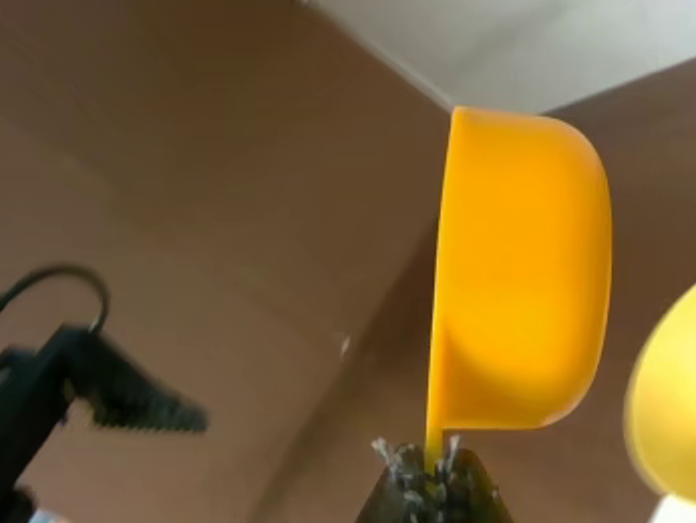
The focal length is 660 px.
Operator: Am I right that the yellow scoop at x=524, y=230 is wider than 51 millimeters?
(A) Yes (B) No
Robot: B
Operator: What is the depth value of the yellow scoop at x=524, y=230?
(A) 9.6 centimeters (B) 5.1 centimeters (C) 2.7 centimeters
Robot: A
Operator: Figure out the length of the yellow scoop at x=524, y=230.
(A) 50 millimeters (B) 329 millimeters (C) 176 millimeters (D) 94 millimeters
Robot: A
